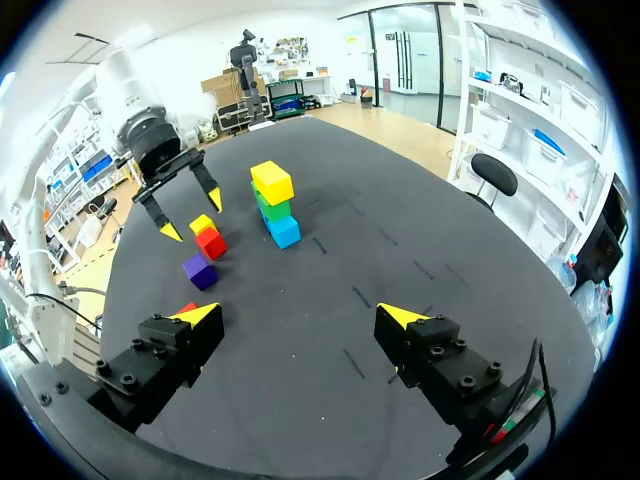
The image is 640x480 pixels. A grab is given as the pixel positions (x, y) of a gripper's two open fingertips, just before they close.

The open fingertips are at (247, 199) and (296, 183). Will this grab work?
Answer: Yes

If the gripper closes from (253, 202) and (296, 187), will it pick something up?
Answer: Yes

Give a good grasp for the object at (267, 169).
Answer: [[247, 189], [302, 198]]

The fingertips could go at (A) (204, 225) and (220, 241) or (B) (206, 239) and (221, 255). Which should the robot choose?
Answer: B

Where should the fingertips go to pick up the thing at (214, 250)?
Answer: [[190, 252], [237, 234]]

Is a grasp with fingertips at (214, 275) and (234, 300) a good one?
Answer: No

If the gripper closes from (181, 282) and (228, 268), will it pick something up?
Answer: Yes

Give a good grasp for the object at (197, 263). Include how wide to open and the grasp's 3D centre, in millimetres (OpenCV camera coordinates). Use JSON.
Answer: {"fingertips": [[188, 286], [218, 264]], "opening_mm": 52, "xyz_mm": [-133, 55, 247]}

